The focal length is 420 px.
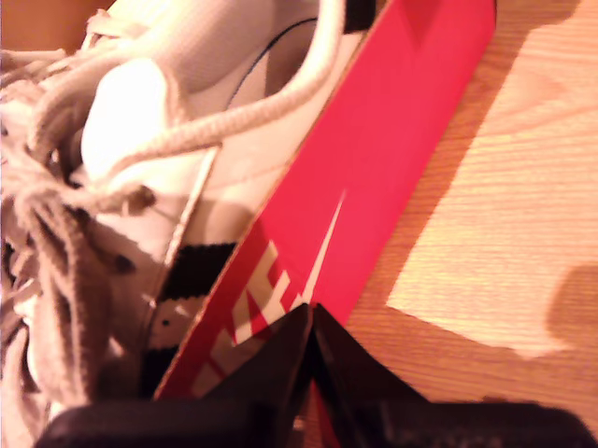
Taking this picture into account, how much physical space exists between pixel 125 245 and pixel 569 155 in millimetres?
166

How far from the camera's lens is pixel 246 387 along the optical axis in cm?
8.2

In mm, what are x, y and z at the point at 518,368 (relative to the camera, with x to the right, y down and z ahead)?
(73, 49, 146)

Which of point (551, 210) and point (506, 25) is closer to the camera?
point (551, 210)

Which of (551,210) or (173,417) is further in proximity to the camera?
(551,210)

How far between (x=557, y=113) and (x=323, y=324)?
0.462 ft

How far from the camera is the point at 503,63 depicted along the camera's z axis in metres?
0.20

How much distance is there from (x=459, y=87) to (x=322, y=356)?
0.455ft

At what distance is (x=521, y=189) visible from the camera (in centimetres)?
17.1

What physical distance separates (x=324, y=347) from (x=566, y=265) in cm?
10.5

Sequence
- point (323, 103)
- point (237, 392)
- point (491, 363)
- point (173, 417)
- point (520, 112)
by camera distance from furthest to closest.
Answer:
point (520, 112) > point (491, 363) > point (323, 103) > point (237, 392) > point (173, 417)

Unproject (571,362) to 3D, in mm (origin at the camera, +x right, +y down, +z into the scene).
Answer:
(88, 46, 141)

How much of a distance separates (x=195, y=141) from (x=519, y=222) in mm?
129

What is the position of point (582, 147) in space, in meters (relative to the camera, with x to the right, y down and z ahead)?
(0.110, -0.031, 0.169)

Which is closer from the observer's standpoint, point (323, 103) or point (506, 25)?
point (323, 103)

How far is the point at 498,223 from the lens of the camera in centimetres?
16.9

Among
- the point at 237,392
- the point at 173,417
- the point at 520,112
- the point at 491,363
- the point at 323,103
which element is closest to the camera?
the point at 173,417

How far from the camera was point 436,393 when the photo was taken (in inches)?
5.94

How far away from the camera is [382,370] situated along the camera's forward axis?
9.0cm

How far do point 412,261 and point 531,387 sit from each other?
0.195 ft

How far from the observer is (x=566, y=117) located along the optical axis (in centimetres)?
17.7

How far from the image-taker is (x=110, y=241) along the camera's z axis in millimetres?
100

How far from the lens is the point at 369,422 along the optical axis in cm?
6.2
